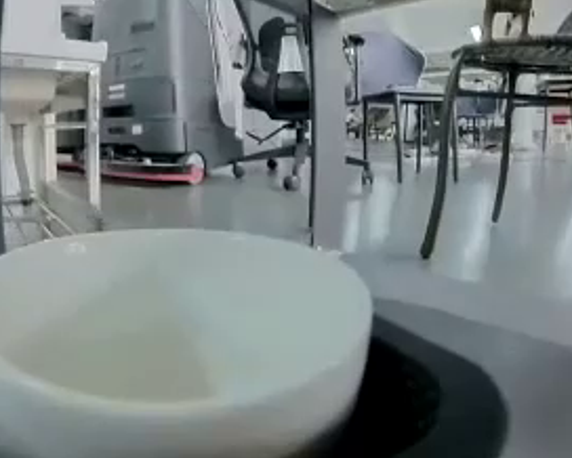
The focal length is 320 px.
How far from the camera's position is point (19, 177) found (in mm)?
746

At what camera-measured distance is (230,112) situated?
4.934ft

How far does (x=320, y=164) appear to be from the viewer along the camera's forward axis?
0.326 meters

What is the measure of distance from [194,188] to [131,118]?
40.3 centimetres

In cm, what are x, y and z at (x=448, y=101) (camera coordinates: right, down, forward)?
(31.6, -21.5, 57.7)

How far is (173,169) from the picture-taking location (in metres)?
1.180

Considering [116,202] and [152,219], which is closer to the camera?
[152,219]

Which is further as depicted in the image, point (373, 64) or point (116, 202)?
point (373, 64)

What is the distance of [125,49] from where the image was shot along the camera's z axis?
3.518ft

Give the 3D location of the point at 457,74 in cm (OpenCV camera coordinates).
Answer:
(33.6, -25.9, 55.7)

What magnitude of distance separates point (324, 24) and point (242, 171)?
1.265 metres

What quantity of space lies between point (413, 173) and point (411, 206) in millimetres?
751

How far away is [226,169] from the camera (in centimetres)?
167.1

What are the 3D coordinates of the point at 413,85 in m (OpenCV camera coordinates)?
(0.733, -0.729, 1.674)

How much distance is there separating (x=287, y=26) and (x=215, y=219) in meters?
0.890

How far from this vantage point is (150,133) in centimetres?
115.1

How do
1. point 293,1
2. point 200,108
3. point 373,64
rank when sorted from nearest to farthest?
point 293,1 → point 200,108 → point 373,64

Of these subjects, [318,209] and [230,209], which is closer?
[318,209]

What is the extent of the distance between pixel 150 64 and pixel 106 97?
283mm

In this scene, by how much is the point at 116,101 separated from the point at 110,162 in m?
0.277

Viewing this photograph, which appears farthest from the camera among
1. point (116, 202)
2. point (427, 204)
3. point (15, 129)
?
point (427, 204)

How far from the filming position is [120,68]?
1.102 meters

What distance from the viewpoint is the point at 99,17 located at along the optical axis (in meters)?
1.078
